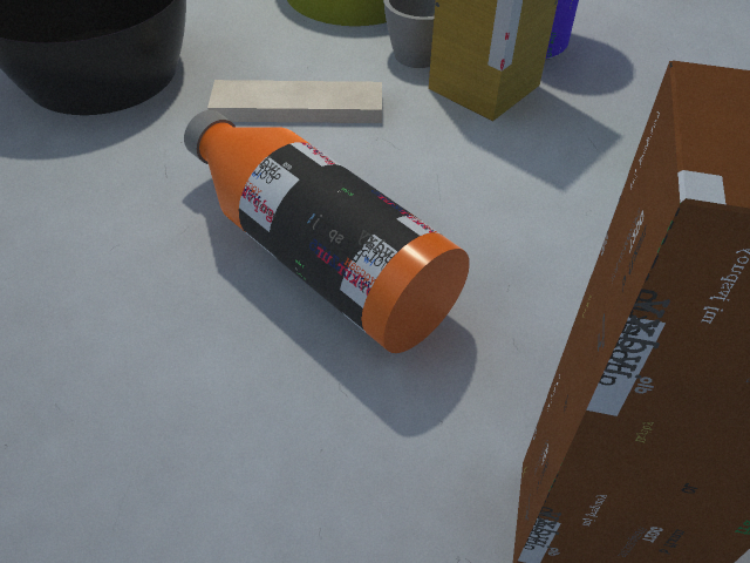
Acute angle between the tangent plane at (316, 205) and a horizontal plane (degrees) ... 24 deg
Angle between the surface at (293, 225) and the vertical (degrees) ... 37 deg
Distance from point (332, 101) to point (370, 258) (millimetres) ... 198 millimetres
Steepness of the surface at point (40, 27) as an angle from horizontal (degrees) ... 69 deg
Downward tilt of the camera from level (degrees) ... 49 deg
